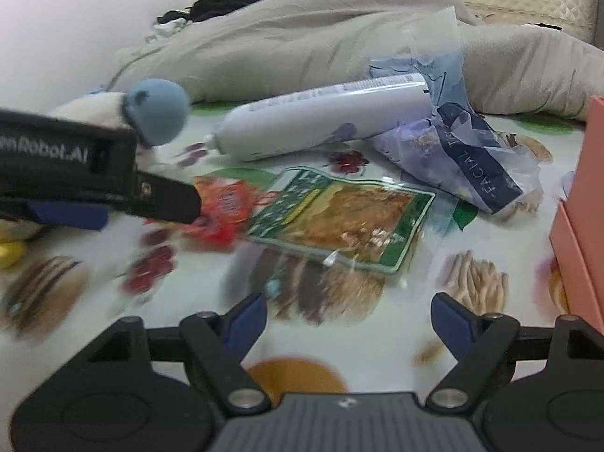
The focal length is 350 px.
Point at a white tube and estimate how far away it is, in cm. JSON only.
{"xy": [357, 109], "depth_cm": 32.0}
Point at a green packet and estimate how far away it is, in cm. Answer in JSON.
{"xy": [313, 212], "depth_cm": 27.0}
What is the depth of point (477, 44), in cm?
42.8
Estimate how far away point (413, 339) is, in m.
0.177
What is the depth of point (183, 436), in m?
0.042
